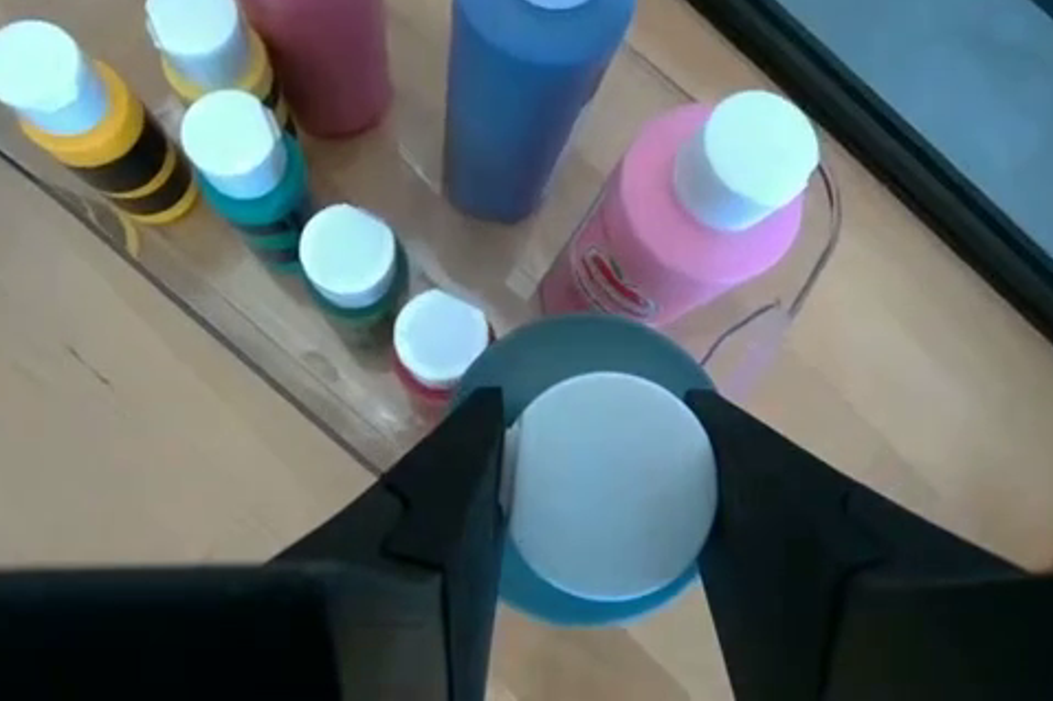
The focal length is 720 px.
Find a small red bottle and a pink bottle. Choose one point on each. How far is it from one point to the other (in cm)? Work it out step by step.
Small red bottle: pixel (440, 324), depth ≈ 20.3 cm
Pink bottle: pixel (691, 227), depth ≈ 17.7 cm
Gap across the image ≈ 7.0 cm
Depth gap = 20.3 − 17.7 = 2.6 cm
Distance = √(gap across the image² + depth gap²) = √(7.0² + 2.6²) = 7.5 cm
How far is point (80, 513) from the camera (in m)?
0.272
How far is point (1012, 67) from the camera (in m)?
1.440
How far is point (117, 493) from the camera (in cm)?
27.6
